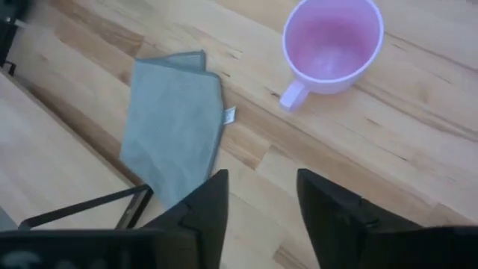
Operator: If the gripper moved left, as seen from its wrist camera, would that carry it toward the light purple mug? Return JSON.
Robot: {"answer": "no"}
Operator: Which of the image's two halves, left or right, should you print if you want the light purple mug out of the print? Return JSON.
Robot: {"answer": "left"}
